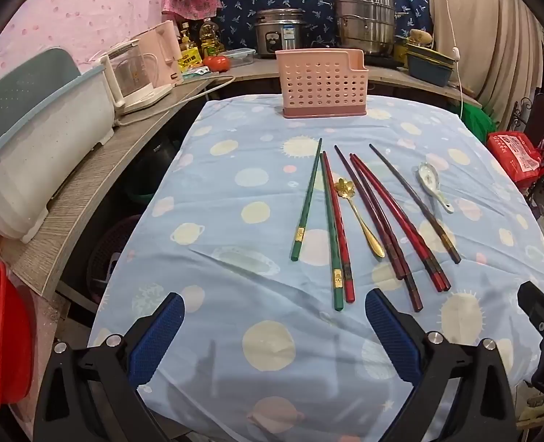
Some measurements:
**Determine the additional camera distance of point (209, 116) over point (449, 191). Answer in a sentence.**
Relative to the camera, point (209, 116) is deeper than point (449, 191) by 247 mm.

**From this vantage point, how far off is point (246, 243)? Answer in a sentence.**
The z-distance from the camera to point (246, 243) is 244 mm.

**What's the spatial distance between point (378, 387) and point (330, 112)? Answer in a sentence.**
distance from point (378, 387) to point (330, 112) is roughly 470 mm

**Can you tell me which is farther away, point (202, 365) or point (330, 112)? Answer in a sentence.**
Of point (202, 365) and point (330, 112), the camera is farther from point (330, 112).

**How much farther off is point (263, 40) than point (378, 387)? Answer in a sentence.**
Subtracting the depth of point (378, 387) from that of point (263, 40) gives 631 mm.

